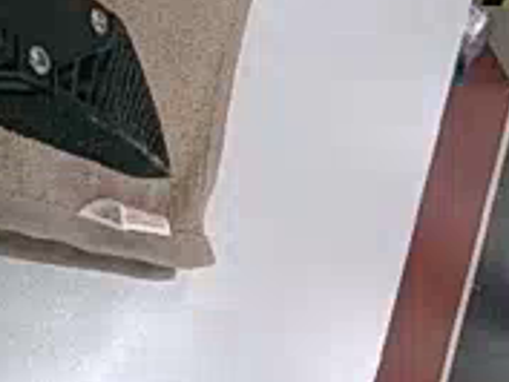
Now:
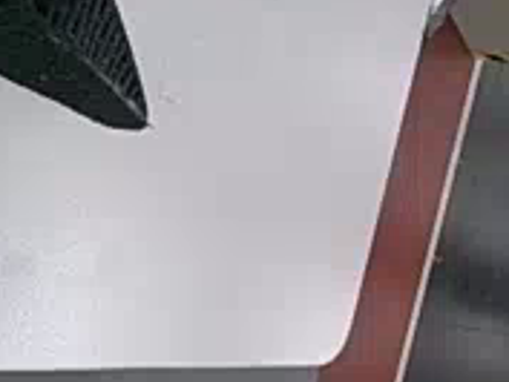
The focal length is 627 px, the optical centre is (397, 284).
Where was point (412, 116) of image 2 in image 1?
[450, 144]
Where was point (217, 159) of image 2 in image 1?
[221, 200]
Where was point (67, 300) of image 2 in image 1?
[43, 361]
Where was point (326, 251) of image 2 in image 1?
[347, 295]
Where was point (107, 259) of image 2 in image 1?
[92, 315]
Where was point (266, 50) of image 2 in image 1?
[278, 81]
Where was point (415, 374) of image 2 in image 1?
out of view
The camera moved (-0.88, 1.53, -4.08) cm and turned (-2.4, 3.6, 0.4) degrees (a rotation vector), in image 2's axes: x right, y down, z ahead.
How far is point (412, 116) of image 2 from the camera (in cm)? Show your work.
Same point in image 1: (450, 144)
Lens distortion: small
Corrected for the turn = (450, 144) rotated by (2.4, -3.6, -0.4) degrees = (410, 116)
Parallax in x = 410 − 412 = -2 px, too small to triangulate
Depth ≈ 267.5 cm
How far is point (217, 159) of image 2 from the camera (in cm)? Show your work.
Same point in image 1: (221, 200)
Lens distortion: small
Corrected for the turn = (221, 200) rotated by (2.4, -3.6, -0.4) degrees = (176, 173)
Parallax in x = 176 − 217 = -41 px
Pixels from centre = 176 − 397 = -221 px
Depth = (focal length × move right − pixels from centre × move ahead) ÷ parallax = (627 × (-0.88) − (-221) × (-4.08)) ÷ (-41) = (-551.76 − 901.68) ÷ (-41) = -1453.44 ÷ (-41) = 35.4 cm
